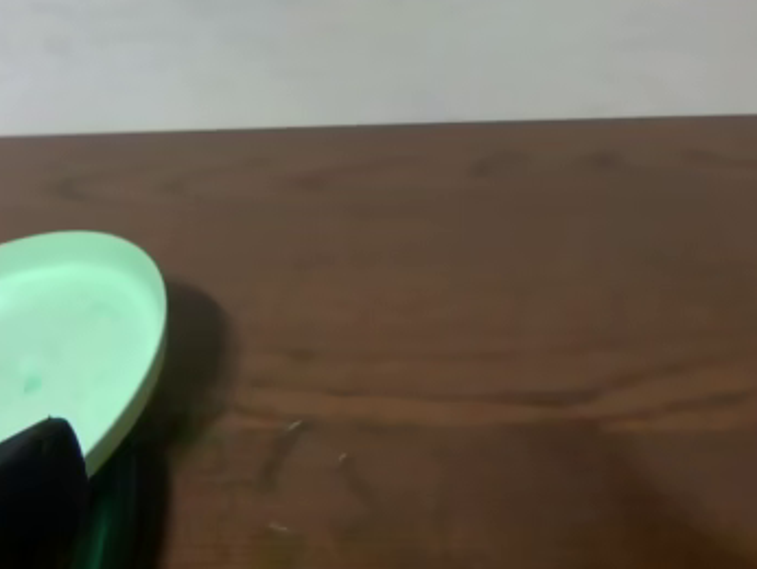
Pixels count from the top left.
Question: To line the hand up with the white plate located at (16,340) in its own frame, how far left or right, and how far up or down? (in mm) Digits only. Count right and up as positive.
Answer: [-203, -131]

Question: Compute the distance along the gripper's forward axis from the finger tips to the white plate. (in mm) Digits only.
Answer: 222

